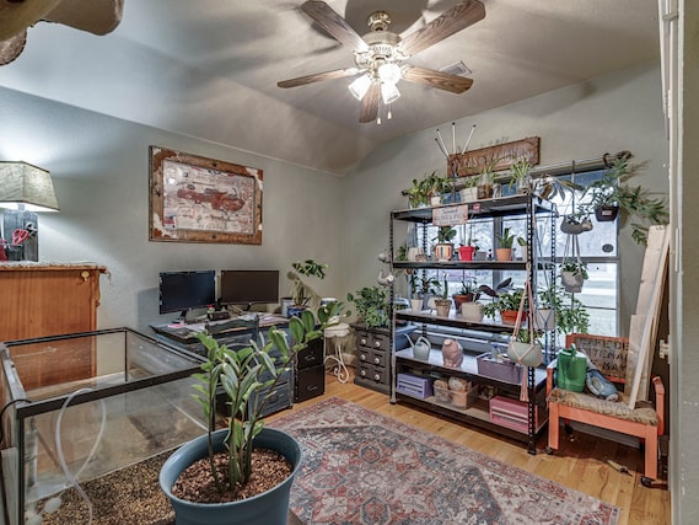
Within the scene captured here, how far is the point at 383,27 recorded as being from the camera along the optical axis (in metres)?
2.04

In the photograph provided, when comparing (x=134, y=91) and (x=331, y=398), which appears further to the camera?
(x=331, y=398)

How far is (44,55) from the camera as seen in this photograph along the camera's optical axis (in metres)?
2.03

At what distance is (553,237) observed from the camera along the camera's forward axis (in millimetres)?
2885

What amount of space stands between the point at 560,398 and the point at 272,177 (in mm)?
3247

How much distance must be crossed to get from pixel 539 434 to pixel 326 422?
1599mm

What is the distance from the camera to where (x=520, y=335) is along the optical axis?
243 centimetres

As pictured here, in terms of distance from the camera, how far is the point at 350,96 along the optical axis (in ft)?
9.95

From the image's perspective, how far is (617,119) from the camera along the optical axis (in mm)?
2650

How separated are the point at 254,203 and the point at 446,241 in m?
1.98

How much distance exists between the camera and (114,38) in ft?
6.78

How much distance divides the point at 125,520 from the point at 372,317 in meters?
2.74

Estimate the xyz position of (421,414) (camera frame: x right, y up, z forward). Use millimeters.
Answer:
(616, -1307, 2931)

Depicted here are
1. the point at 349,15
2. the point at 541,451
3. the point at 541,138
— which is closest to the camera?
the point at 349,15

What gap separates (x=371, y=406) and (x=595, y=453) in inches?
64.2

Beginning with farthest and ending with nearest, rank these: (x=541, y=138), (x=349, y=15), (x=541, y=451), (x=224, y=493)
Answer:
(x=541, y=138)
(x=541, y=451)
(x=349, y=15)
(x=224, y=493)

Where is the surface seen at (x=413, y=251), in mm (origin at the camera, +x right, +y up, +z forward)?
(584, 103, 3156)

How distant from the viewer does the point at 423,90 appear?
294cm

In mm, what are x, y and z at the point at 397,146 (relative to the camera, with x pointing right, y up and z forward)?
(547, 1342, 3947)

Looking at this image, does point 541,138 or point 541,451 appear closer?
point 541,451

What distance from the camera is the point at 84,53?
2.11 m

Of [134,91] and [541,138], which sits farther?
[541,138]

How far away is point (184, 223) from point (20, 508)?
2.59m
